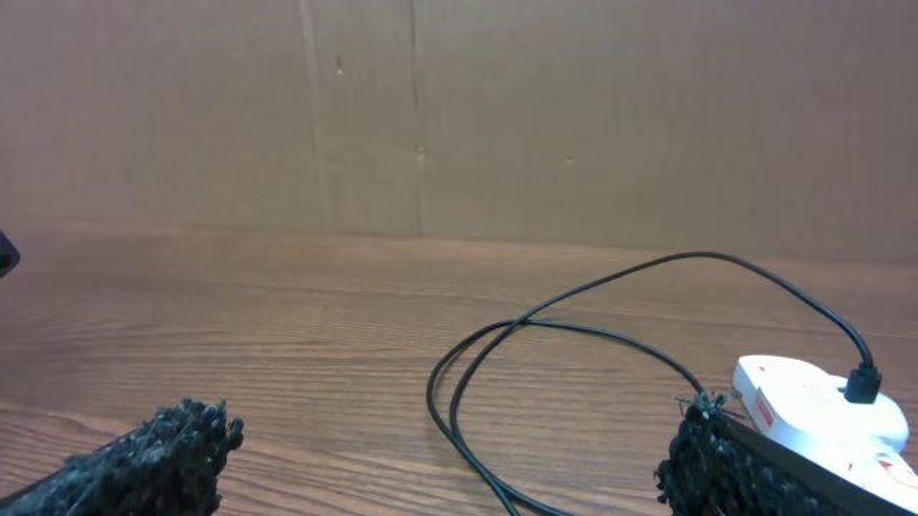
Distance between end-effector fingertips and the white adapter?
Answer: 0.278 meters away.
